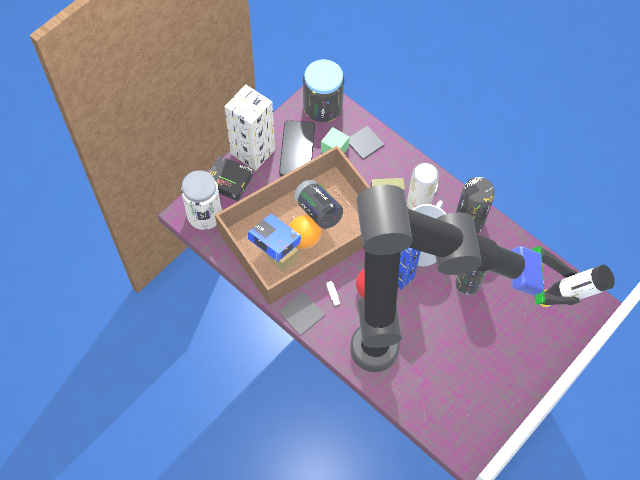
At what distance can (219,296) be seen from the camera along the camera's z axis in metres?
2.771

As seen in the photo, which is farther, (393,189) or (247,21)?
(247,21)

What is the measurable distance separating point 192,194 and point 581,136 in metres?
1.569

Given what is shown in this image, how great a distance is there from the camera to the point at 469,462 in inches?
71.26

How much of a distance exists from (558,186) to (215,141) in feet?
3.565

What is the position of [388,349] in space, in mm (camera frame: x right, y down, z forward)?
(133, 213, 1870)

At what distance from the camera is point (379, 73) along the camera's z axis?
312.3 cm

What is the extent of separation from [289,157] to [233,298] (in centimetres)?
78.3

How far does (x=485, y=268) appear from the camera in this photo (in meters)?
1.585

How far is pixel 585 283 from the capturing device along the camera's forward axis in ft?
5.504

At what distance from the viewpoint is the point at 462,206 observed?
193.8 centimetres

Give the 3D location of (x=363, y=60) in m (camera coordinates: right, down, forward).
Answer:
(0.142, -0.586, 3.146)

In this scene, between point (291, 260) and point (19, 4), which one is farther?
point (19, 4)

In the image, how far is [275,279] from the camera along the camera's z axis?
196.8 centimetres

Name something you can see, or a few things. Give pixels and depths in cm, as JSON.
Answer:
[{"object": "box", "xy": [231, 177], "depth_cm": 204.5}]

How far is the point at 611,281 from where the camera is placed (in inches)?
65.95

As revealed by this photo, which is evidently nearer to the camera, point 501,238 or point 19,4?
point 501,238

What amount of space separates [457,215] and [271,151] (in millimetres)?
654
